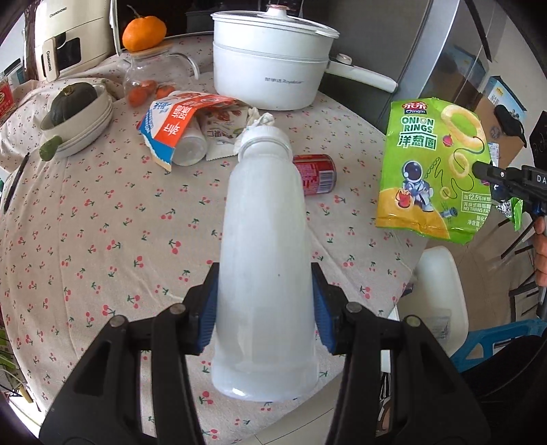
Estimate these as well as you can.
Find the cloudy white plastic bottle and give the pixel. (265, 259)
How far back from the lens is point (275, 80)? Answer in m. It's about 0.287 m away.
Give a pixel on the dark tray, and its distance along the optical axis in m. There isn't a dark tray in this view.
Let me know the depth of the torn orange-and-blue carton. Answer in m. Maybe 0.228 m.
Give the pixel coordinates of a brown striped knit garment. This image doesn't seem to have a brown striped knit garment in it.
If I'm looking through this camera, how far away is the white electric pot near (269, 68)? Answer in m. 0.269 m or so.
